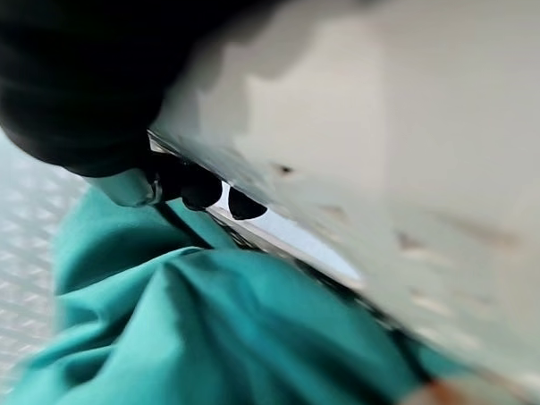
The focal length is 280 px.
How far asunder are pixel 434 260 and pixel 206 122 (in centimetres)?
6.3

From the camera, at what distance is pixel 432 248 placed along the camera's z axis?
0.065 m

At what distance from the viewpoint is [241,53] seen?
5.8 centimetres

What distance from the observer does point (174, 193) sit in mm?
98

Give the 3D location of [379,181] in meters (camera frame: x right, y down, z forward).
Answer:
(0.021, -0.004, 0.055)

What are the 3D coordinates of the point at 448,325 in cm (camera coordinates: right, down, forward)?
(6.0, 4.1, 9.6)

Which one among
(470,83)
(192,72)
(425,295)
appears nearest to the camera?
(470,83)

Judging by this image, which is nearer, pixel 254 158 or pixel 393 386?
pixel 254 158

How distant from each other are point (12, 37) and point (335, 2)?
57 millimetres

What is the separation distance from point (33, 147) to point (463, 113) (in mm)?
98

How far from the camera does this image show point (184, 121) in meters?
0.074

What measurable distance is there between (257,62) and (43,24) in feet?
0.121

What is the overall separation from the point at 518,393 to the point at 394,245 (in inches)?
2.67

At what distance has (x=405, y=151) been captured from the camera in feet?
0.144

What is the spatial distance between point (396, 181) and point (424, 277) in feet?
0.129

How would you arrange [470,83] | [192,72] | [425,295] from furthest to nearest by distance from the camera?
[425,295] → [192,72] → [470,83]

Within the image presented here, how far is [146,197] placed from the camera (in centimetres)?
10.0

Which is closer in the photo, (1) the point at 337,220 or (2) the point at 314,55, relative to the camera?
(2) the point at 314,55

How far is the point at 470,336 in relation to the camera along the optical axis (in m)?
0.092

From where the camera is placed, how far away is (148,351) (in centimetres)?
9.9

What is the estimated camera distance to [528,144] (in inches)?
1.52

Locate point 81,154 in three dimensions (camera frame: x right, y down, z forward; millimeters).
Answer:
(-53, -14, 79)
